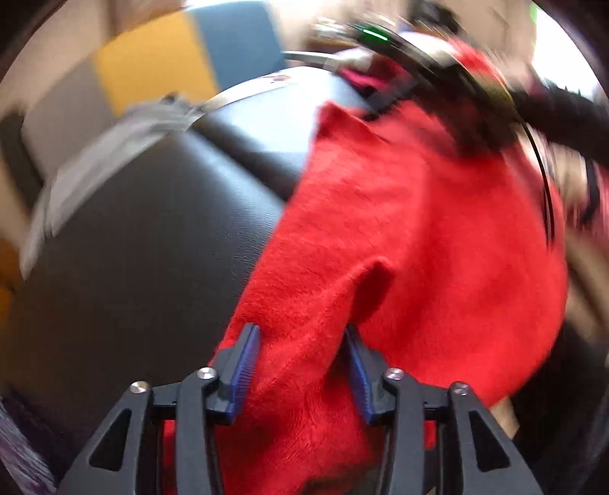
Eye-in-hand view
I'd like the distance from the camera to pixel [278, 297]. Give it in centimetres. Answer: 13
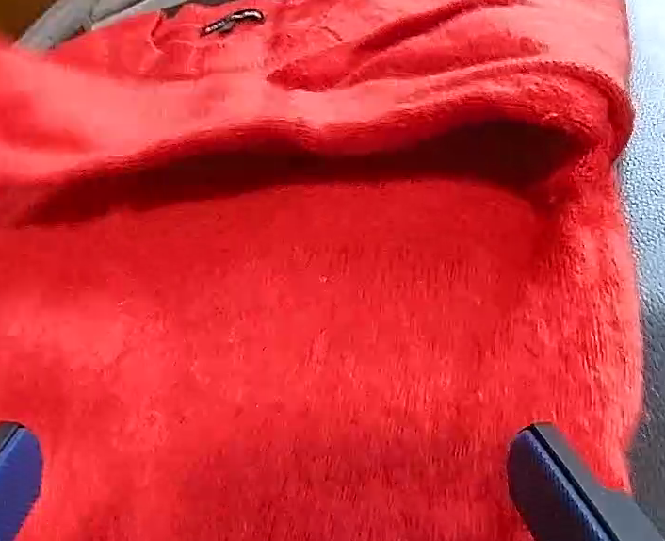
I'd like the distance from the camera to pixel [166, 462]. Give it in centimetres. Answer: 16
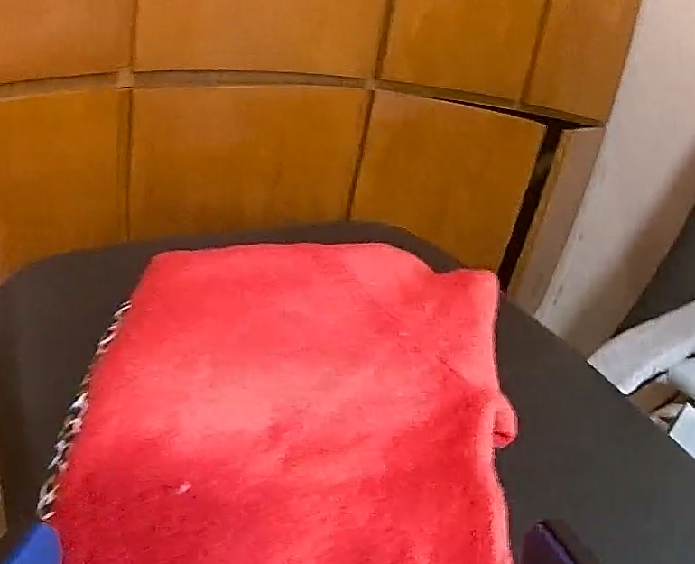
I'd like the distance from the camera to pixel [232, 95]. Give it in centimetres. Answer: 69
